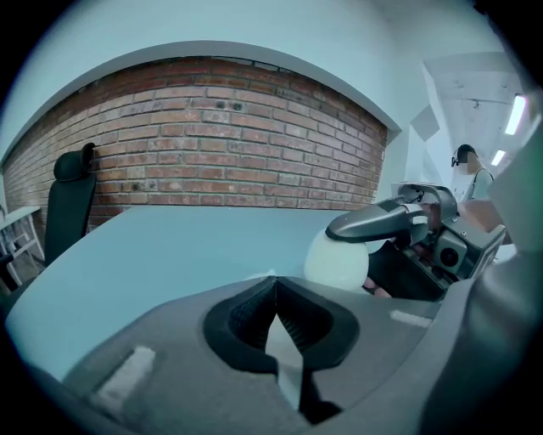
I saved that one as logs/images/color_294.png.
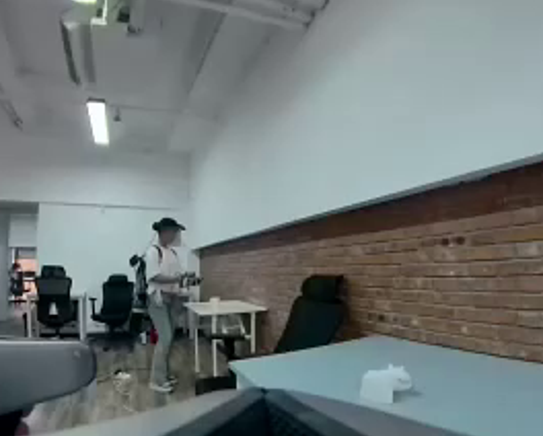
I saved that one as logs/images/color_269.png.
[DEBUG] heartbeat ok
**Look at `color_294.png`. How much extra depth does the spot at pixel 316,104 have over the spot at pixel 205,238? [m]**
The spot at pixel 316,104 is farther by 0.205 m.

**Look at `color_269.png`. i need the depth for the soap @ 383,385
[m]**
That's 0.702 m.

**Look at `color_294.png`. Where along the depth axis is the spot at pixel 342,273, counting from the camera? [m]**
About 0.096 m.

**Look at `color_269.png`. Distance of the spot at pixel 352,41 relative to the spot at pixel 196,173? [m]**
Approximately 3.525 m.

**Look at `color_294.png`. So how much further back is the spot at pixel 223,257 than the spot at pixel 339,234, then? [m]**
Roughly 0.143 m farther from the camera.

